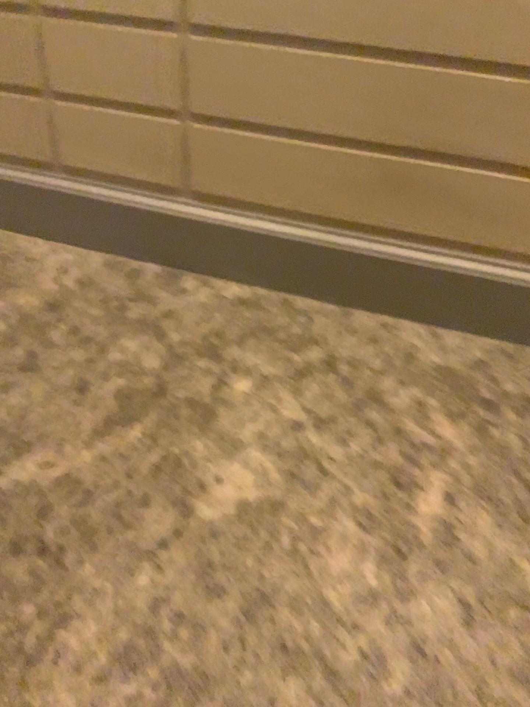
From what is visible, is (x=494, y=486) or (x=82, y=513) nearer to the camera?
(x=82, y=513)

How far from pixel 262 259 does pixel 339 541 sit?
4.19ft

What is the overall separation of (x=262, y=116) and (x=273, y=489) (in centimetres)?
135

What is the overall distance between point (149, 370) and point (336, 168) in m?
1.01

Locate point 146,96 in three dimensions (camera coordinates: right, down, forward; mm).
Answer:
(-451, -956, 2266)

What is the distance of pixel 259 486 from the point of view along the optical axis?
1.65 meters

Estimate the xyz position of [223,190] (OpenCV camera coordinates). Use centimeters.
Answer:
(-16, -63, 239)

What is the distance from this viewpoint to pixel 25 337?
2105mm

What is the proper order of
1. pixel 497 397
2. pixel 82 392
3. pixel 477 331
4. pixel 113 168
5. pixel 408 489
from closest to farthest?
1. pixel 408 489
2. pixel 82 392
3. pixel 497 397
4. pixel 477 331
5. pixel 113 168

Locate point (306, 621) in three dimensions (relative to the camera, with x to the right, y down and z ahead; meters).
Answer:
(0.10, 0.62, 1.34)

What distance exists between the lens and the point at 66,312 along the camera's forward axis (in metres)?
2.26

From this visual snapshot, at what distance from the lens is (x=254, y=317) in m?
2.32

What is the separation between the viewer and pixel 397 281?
2.33m

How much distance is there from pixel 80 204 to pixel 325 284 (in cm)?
113

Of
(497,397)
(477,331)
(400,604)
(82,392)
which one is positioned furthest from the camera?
(477,331)

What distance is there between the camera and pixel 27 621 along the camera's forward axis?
4.26 ft

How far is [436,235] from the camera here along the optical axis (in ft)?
7.30

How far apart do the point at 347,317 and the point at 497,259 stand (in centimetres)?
59

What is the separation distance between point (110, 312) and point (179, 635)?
131 centimetres

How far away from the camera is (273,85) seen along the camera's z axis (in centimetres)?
210

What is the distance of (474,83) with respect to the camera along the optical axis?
75.0 inches

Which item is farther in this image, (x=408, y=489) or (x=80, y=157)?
(x=80, y=157)
